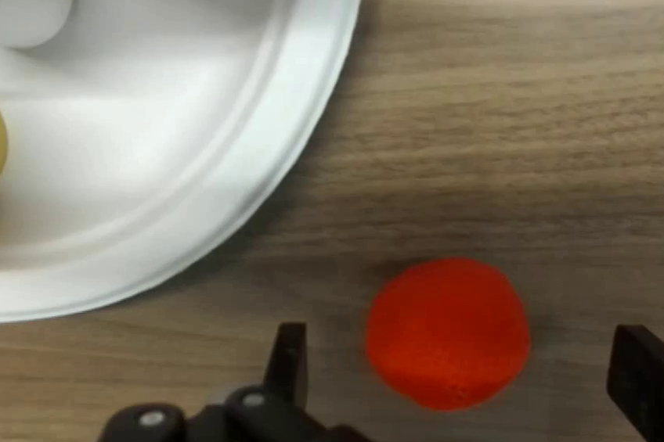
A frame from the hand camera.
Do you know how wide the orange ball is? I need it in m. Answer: Best guess: 0.043 m.
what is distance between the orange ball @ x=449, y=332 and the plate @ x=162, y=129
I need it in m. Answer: Around 0.099 m, point to point.
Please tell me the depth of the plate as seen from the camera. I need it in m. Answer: 0.166 m.
